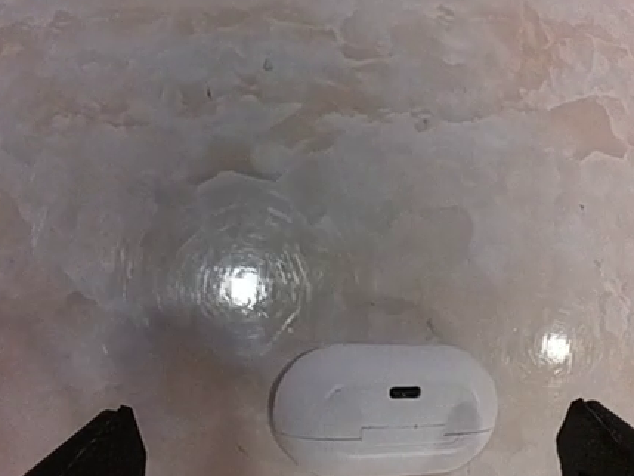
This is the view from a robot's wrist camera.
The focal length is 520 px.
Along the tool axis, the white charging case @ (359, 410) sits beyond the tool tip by 3.5 centimeters.
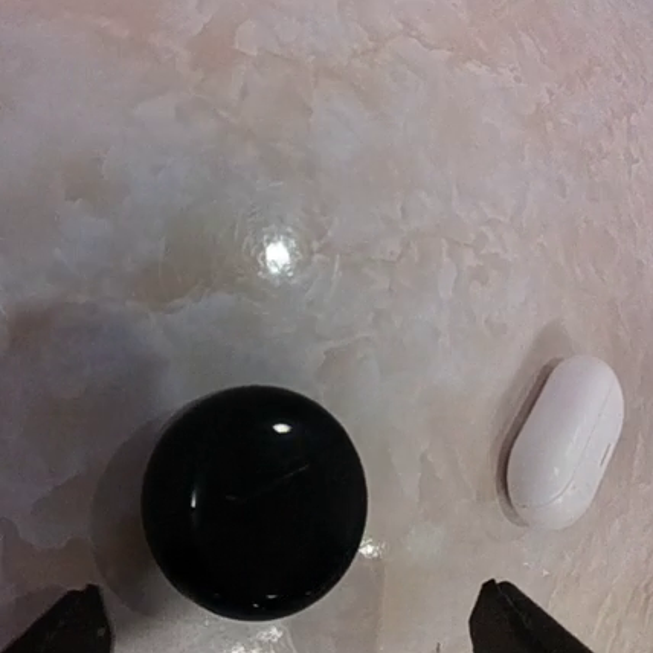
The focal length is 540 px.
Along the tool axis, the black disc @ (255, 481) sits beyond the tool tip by 1.7 centimeters.
